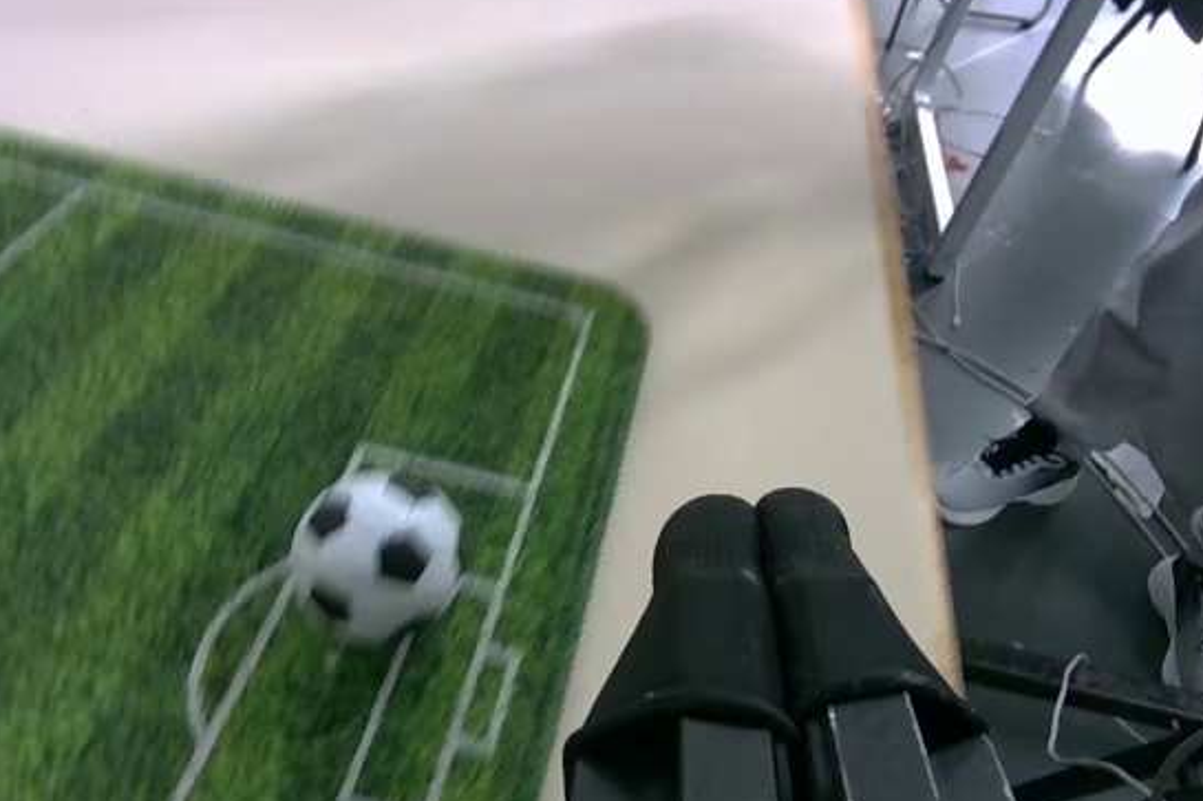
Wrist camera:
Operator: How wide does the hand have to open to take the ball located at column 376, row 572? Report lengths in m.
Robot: 0.024 m
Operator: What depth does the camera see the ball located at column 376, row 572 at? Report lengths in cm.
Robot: 12.4 cm
